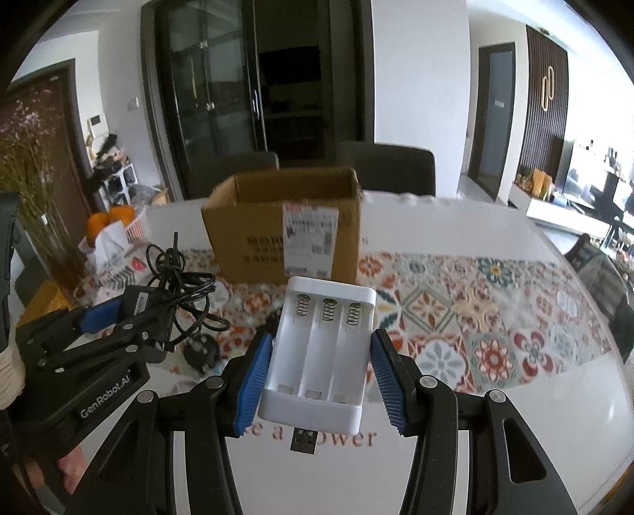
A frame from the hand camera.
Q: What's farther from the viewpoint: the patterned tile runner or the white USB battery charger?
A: The patterned tile runner
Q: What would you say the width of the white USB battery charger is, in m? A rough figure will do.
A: 0.05 m
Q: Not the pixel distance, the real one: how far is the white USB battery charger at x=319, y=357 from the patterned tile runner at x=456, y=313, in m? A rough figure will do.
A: 0.32 m
